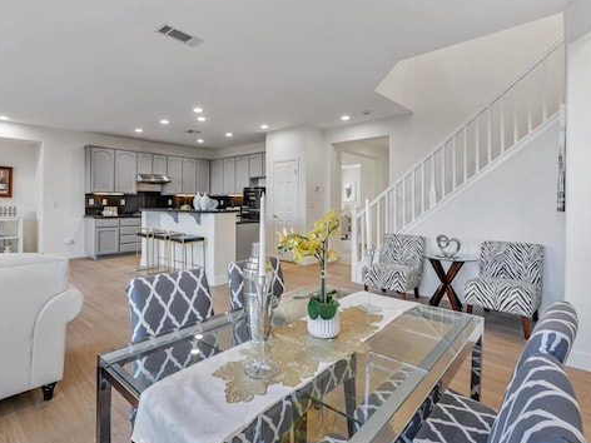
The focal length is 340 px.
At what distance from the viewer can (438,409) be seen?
1.31m

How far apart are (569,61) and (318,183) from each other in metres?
4.40

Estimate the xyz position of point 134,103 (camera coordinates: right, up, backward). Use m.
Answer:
(-2.34, 1.72, -4.72)

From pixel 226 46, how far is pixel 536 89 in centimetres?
410

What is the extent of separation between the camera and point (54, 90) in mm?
4110

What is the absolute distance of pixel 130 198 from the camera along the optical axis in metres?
7.84

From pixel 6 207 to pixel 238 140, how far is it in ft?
15.8

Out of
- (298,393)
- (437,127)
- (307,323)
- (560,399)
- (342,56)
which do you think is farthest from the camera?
(437,127)

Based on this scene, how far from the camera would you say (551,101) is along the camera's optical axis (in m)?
4.62

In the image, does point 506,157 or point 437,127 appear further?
point 437,127

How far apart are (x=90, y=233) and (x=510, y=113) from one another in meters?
7.48

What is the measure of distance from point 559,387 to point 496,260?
10.4 ft

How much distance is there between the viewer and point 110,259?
6580 mm

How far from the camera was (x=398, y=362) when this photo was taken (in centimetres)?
132

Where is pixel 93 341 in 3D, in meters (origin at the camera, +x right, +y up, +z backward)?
(-1.70, -1.00, -2.79)

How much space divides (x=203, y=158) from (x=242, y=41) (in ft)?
20.2

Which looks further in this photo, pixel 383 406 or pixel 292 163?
pixel 292 163

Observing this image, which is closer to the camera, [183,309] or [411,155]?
[183,309]

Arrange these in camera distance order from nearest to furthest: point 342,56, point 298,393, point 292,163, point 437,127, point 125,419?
point 298,393 → point 125,419 → point 342,56 → point 437,127 → point 292,163

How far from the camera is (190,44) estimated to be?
2.94m

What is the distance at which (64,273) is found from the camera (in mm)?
1973

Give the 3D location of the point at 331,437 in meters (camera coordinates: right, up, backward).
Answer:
(0.09, -0.59, -0.97)

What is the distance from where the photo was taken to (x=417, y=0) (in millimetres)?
2389
